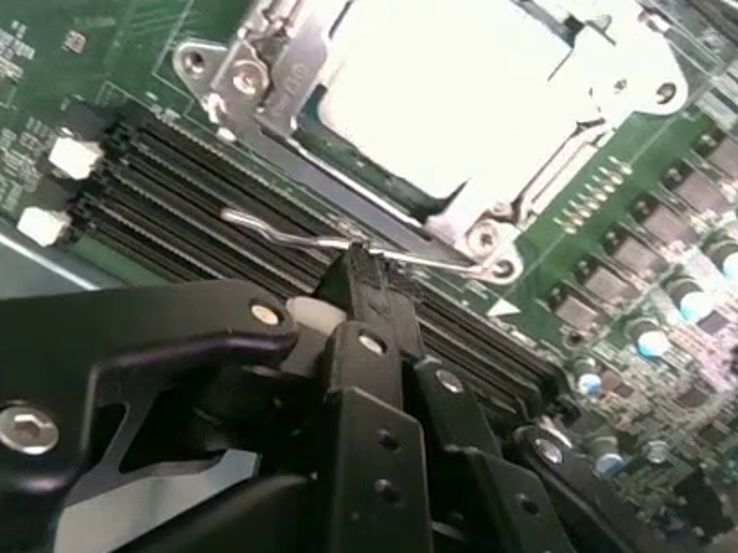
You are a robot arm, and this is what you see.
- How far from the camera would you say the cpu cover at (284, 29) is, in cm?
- It's 15.8 centimetres away.
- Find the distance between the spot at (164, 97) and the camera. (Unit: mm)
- The camera is 171 millimetres from the spot at (164, 97).
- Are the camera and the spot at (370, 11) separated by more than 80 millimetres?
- yes
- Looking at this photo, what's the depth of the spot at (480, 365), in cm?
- Approximately 20.6 centimetres.
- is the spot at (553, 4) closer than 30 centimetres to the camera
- yes
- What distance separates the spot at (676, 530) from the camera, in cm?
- It's roughly 23.5 centimetres from the lens.
